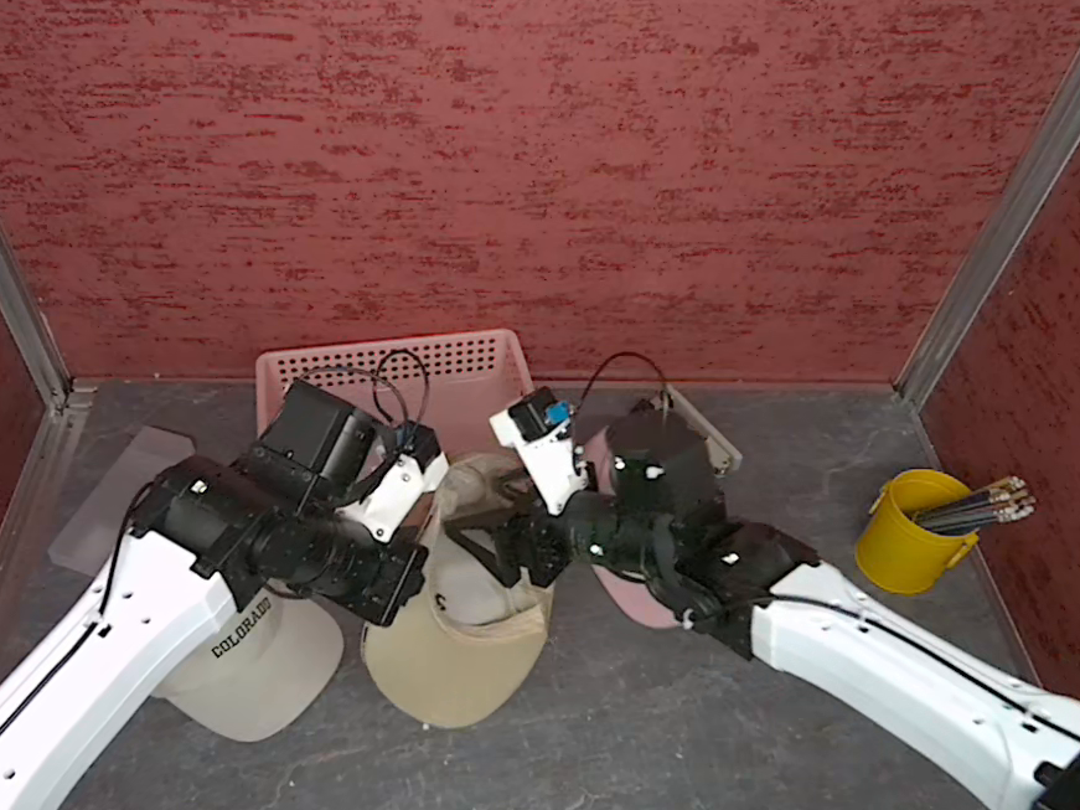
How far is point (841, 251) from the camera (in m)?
1.107
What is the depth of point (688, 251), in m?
1.106
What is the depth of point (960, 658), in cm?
50.6
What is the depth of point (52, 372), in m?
1.227
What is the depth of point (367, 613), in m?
0.648
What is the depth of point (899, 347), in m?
1.224
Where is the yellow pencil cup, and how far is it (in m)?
(904, 555), 0.974 m
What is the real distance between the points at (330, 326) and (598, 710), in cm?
59.7
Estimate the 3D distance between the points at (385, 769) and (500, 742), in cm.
12.0
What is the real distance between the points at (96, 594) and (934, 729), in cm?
46.0
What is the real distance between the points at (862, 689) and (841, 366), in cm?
83.7
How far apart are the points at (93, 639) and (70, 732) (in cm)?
4.7
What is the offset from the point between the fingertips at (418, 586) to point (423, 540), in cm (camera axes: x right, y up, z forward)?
0.5, 3.9, -1.4
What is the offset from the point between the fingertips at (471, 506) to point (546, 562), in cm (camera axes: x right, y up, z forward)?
5.6, -4.0, -8.1
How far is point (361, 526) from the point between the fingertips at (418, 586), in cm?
11.8
